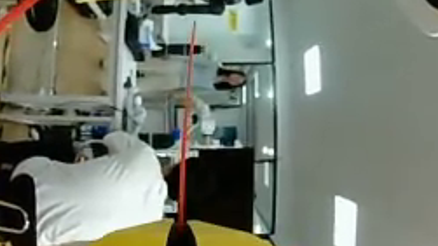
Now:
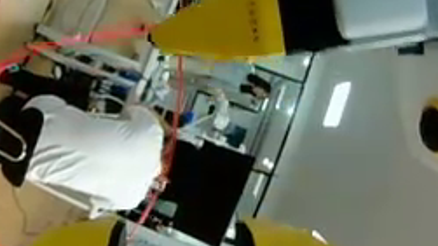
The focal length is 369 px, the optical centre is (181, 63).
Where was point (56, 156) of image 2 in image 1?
[60, 214]
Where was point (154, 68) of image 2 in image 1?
[124, 97]
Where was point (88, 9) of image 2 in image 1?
[42, 63]
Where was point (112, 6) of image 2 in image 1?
[64, 53]
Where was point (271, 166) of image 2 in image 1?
[272, 152]
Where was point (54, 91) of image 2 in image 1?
[36, 152]
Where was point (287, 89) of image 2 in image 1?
[259, 75]
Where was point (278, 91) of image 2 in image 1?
[252, 79]
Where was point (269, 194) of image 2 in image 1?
[280, 179]
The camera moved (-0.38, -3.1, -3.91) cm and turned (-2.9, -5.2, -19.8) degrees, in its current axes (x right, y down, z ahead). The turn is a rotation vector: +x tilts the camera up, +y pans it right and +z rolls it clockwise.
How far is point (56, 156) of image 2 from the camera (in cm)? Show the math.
In image 1: (60, 214)
Lens distortion: too large to triangulate
Depth by eye ~ 138.8 cm
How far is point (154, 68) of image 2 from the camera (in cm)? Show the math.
In image 1: (124, 97)
Lens distortion: small
Corrected for the turn = (124, 97) rotated by (2.9, 5.2, 19.8) degrees = (153, 63)
Disparity in y = 63 - 68 = -5 px, too small to triangulate
Depth by eye ~ 198.5 cm
